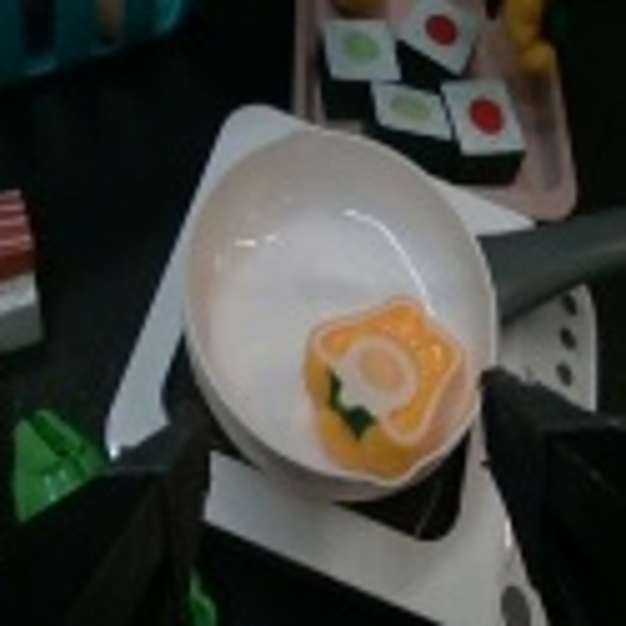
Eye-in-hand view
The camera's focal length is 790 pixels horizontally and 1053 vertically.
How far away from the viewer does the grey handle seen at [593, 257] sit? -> 12.4 in
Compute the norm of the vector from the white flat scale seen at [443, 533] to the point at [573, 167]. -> 8.1 in
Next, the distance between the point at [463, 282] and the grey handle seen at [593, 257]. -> 2.2 in
